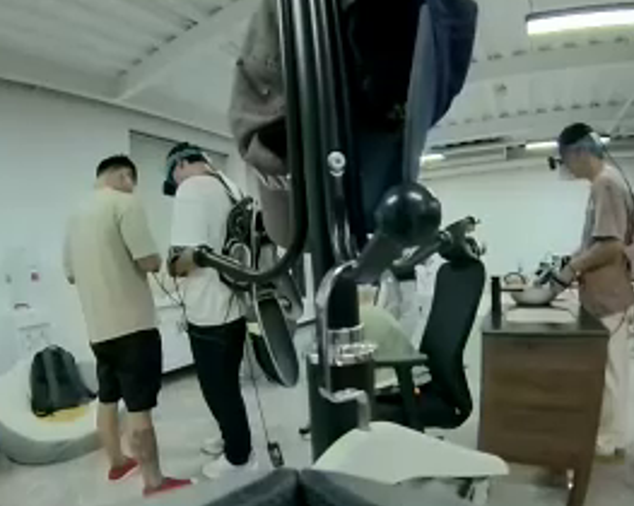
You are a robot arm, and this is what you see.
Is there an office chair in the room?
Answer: Yes, there is.
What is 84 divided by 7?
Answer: It's 12.
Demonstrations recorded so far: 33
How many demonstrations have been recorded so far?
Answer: So far, 33 demonstrations have been recorded.
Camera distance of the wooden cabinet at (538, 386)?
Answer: 124 cm.
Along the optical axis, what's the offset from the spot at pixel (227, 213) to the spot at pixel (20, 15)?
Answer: 37 cm.
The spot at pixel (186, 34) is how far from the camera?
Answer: 262 cm.
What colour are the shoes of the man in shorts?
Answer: Red.
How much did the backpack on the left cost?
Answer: I can't tell the backpack's price from the photo.
